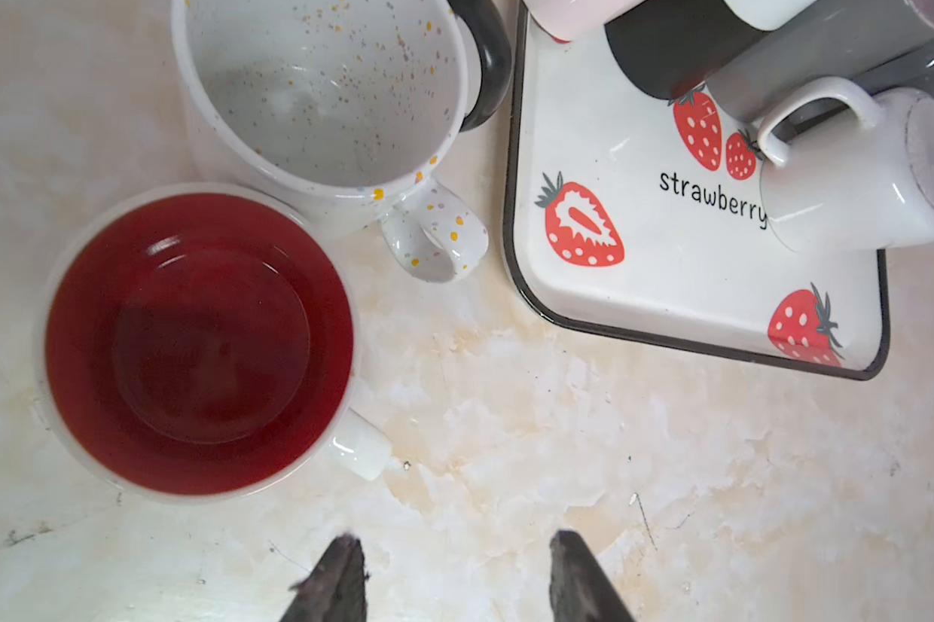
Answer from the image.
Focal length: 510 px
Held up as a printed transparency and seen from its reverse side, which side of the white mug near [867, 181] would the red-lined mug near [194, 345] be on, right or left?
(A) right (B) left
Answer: A
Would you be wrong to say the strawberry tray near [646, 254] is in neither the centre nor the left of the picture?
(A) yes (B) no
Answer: B
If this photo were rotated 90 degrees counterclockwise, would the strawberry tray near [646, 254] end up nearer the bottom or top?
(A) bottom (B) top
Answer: B
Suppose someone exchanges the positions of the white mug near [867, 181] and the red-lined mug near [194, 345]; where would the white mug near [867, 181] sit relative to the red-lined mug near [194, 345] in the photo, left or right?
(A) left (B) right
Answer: A
